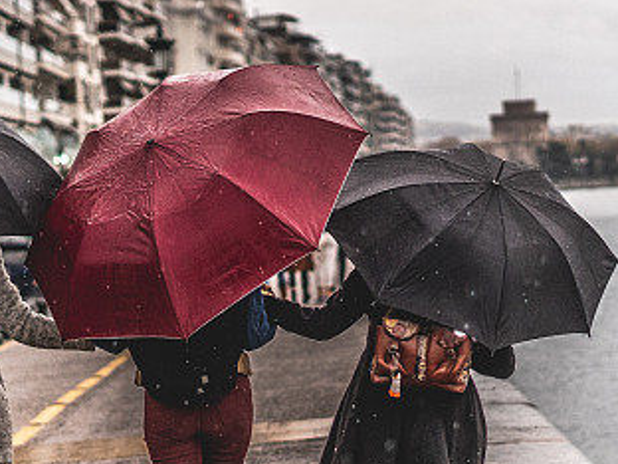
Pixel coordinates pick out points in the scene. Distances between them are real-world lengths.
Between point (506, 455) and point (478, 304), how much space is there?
4949 millimetres

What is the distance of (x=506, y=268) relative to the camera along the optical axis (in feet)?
14.8

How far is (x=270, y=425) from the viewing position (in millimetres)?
11180

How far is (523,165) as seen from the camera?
484 cm

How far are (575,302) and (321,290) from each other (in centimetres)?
2559

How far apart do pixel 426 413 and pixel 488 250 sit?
1.87 feet

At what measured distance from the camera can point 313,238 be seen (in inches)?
164

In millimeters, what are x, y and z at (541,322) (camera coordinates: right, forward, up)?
(695, 4464, -269)

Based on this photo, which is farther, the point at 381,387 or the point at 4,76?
the point at 4,76

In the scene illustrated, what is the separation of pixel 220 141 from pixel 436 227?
27.9 inches

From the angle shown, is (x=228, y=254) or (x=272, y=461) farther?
(x=272, y=461)

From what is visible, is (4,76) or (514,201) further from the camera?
(4,76)

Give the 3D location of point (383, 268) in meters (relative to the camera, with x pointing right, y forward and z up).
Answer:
(0.22, 4.52, -0.11)

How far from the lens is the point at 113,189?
14.3 ft

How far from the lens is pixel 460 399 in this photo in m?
4.81

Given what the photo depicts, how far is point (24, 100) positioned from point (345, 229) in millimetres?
72528

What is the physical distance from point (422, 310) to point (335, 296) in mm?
468

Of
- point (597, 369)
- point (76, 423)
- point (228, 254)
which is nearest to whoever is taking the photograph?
point (228, 254)

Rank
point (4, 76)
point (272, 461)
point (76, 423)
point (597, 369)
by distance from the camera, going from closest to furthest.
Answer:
point (272, 461) < point (76, 423) < point (597, 369) < point (4, 76)

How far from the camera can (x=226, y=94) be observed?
4.47 meters

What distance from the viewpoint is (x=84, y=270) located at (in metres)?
4.33

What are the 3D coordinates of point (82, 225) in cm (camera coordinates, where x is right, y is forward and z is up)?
(-66, 439, 2)

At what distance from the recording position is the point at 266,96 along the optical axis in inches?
177
